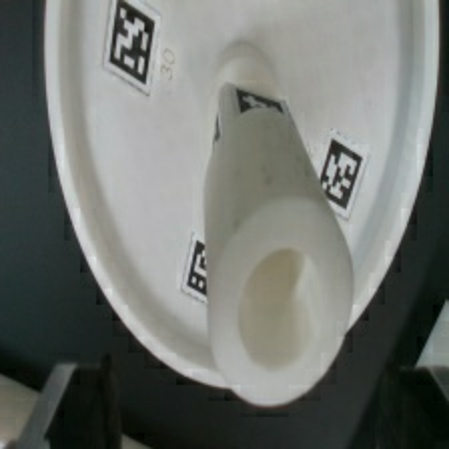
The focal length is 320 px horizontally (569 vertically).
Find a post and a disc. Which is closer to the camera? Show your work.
Post: at (271, 221), depth ≈ 8.4 cm
Disc: at (121, 181), depth ≈ 18.9 cm
Depths: 8.4 < 18.9
Closer: post
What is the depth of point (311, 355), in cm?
10.0
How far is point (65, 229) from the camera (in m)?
0.203
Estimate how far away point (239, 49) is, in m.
0.173
